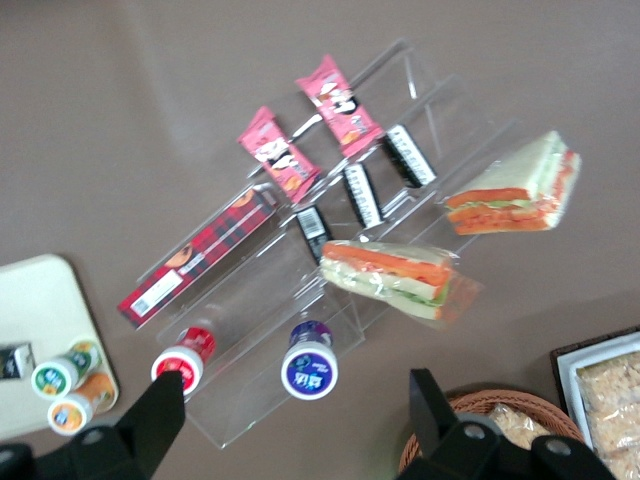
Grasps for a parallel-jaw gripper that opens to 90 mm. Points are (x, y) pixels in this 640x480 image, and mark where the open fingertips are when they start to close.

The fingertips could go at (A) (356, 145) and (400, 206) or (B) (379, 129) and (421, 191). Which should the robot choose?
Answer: B

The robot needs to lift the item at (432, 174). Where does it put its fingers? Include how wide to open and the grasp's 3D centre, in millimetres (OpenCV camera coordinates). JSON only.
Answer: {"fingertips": [[387, 170], [421, 145]], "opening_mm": 49, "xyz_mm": [96, -98, 458]}

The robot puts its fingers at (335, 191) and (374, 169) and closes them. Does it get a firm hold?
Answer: Yes

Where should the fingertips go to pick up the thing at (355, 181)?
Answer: [[340, 202], [380, 187]]

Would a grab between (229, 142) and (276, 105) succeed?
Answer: No

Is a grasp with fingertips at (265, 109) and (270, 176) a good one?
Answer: No

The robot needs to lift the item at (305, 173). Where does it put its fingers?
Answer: [[258, 166], [286, 129]]

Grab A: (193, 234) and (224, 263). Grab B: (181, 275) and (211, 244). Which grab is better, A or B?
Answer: A

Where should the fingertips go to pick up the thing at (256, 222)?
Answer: [[184, 238], [217, 273]]

